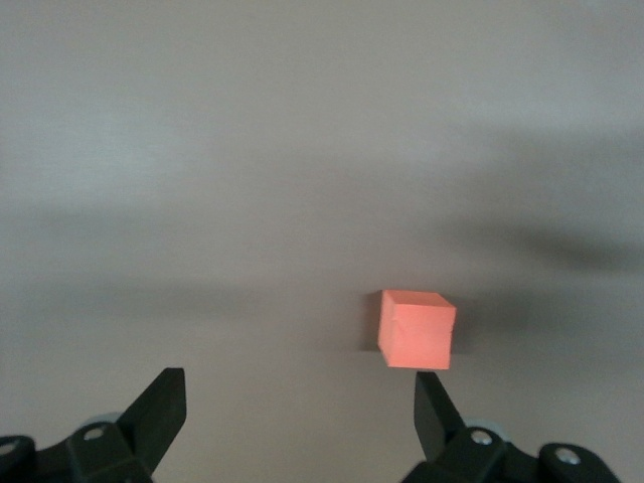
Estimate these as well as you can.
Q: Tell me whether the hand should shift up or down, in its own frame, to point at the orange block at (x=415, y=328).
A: down
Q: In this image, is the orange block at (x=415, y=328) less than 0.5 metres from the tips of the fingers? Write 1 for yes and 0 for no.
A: 1
